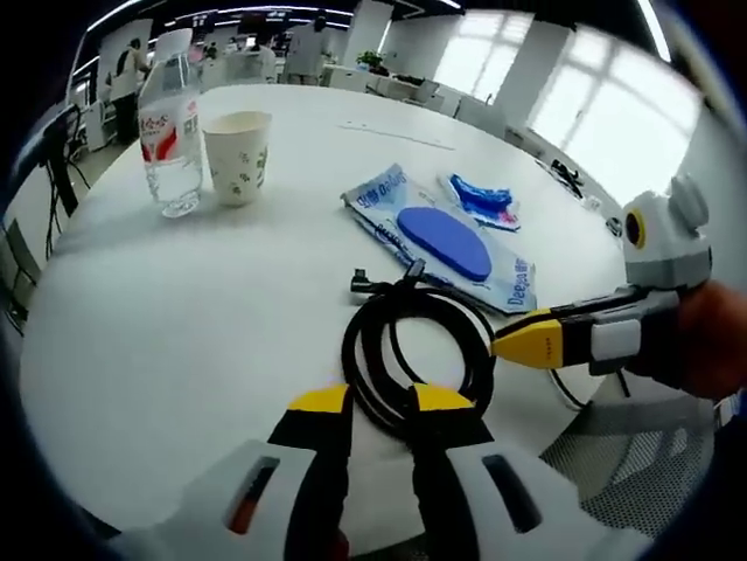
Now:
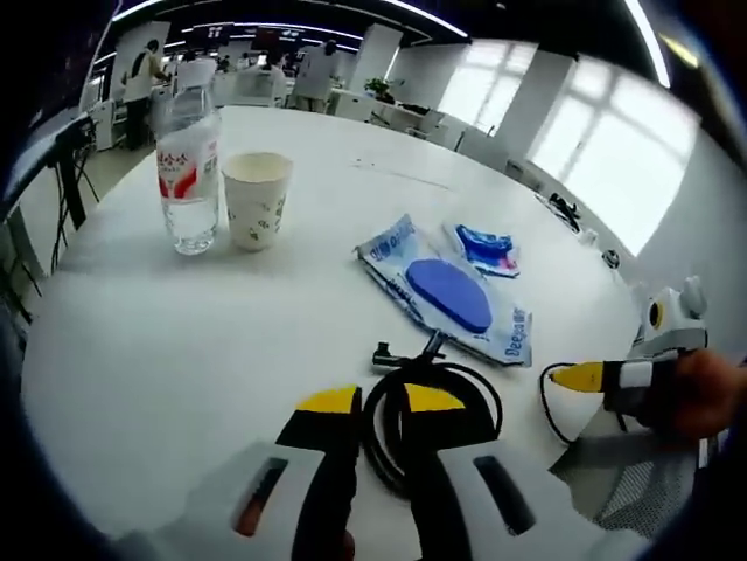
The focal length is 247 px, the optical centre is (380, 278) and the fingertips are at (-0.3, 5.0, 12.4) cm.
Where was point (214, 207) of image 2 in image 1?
[196, 167]
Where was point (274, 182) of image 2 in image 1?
[252, 132]
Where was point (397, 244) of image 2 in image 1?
[387, 192]
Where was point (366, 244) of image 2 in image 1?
[352, 191]
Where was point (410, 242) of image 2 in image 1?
[400, 190]
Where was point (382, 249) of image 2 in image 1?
[370, 196]
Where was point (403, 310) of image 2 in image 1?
[393, 254]
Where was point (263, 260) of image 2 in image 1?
[248, 213]
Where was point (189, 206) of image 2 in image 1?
[171, 166]
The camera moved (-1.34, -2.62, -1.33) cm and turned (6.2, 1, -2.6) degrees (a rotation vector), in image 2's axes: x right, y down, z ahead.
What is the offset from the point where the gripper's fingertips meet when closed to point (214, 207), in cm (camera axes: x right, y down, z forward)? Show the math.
Same point in image 1: (196, 167)
Lens distortion: too large to triangulate
Estimated depth ≈ 18.3 cm
Right of the camera ≈ -15.4 cm
Down from the camera ≈ -6.6 cm
Offset = (right, down, depth) - fingertips = (-15.4, -6.6, 18.3) - (-0.3, 5.0, 12.4) = (-15.1, -11.6, 5.9) cm
Would the fingertips close on that exact spot? no
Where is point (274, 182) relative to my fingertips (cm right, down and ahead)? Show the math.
Same point in image 1: (252, 132)
Lens distortion: too large to triangulate
Estimated depth ≈ 17.5 cm
Right of the camera ≈ -8.5 cm
Down from the camera ≈ -7.7 cm
Offset = (right, down, depth) - fingertips = (-8.5, -7.7, 17.5) - (-0.3, 5.0, 12.4) = (-8.2, -12.7, 5.1) cm
Would the fingertips close on that exact spot? no
